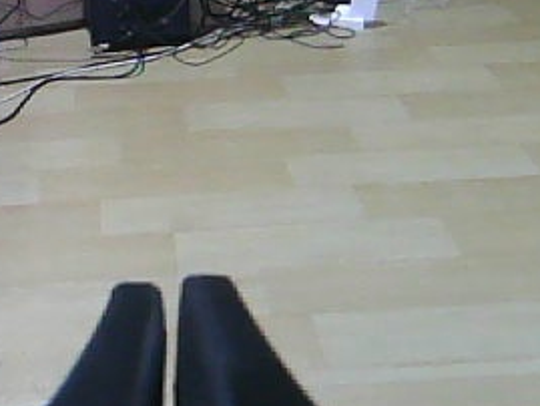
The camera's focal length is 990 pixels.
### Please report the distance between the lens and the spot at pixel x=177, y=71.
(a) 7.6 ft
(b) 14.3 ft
a

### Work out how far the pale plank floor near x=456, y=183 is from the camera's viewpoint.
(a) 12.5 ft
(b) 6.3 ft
b

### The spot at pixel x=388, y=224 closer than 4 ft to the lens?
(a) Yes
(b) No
b

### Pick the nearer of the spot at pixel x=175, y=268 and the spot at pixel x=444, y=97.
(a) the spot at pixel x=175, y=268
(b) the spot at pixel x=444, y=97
a

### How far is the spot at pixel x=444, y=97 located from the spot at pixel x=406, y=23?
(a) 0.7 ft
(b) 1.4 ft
b

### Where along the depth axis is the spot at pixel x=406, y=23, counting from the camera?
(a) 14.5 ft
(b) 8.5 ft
b

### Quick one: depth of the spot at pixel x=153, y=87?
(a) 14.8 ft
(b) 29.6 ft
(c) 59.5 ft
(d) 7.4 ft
d

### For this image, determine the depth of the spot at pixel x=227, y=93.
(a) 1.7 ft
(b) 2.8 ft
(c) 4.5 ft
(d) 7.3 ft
d

